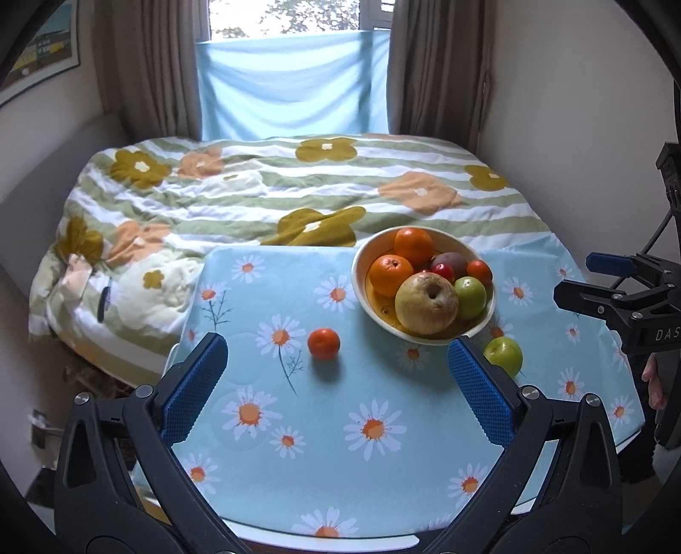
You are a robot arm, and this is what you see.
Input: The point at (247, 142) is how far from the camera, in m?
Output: about 1.102 metres
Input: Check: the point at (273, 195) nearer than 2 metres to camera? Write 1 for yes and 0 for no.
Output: 1
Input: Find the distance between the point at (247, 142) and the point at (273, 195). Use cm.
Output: about 46.3 centimetres
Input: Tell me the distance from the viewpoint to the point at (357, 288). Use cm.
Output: about 31.7 centimetres
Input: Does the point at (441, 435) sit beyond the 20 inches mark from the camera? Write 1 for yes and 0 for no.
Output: 0
